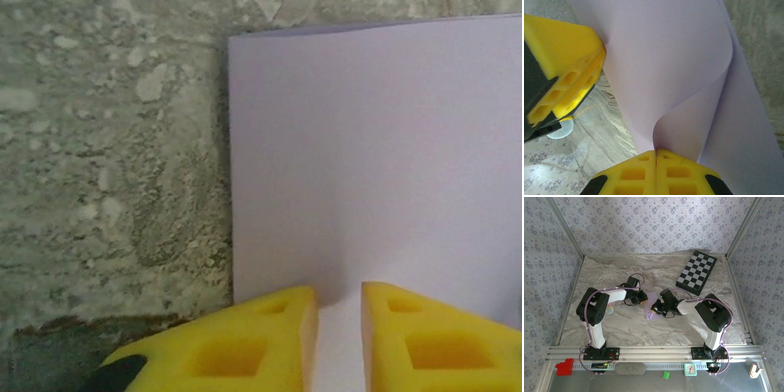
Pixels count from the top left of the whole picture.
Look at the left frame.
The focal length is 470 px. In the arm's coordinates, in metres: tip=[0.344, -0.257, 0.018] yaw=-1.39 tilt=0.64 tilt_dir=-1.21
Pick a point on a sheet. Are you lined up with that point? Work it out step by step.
Sheet: pixel (392, 157)
Going straight down, the gripper lands at: (328, 303)
Gap right in the picture: about 0.014 m
Gap up in the picture: about 0.029 m
Picture right, in the arm's axes = (cos(yaw), sin(yaw)) = (cos(-1.39), sin(-1.39)) = (0.180, -0.984)
Picture up, in the arm's axes = (-sin(yaw), cos(yaw)) = (0.984, 0.180)
Move = gap right * picture right + gap up * picture up = 0.014 * (0.180, -0.984) + 0.029 * (0.984, 0.180) = (0.031, -0.009) m
Goal = tip + move = (0.344, -0.257) + (0.031, -0.009) = (0.375, -0.266) m
Length of the move = sqrt(0.031^2 + (-0.009)^2) = 0.032 m
Lined up (within 0.02 m)? 0.032 >= 0.02, so no
